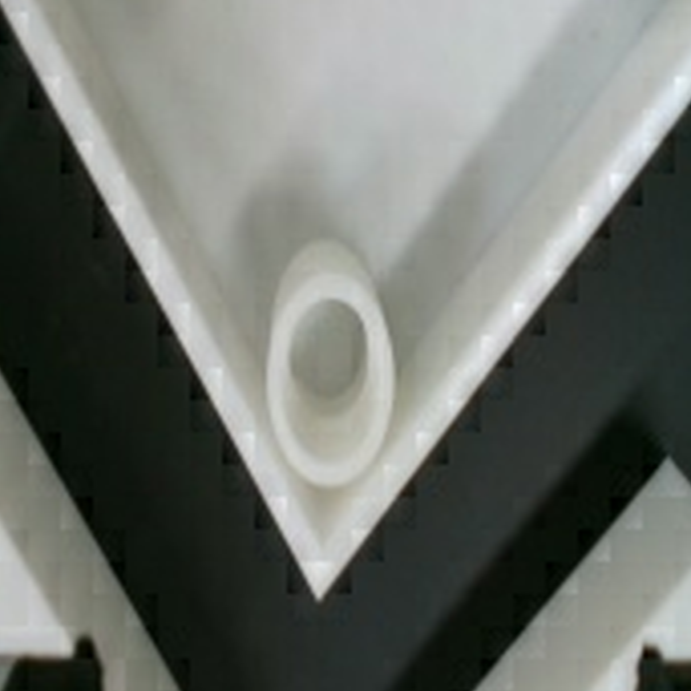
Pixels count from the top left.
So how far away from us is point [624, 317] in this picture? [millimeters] Depth: 211 mm.
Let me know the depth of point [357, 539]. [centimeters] 19.0 cm, roughly.
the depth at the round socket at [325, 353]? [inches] 7.7 in, roughly.
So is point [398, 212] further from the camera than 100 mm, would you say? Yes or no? Yes
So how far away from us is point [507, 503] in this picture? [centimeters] It's about 21.8 cm away.
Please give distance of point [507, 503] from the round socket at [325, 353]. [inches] My estimate is 2.8 in.
